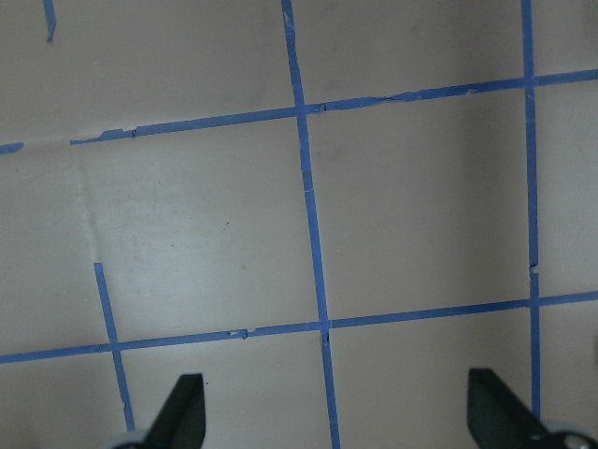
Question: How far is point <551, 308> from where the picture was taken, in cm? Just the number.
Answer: 49.2

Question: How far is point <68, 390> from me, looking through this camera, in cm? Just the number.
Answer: 52.4

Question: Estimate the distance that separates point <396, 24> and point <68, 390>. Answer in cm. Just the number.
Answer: 55.9

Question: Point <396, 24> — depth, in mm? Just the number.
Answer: 441

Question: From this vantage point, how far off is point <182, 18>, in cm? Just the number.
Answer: 44.5

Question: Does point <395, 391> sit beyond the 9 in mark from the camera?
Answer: Yes

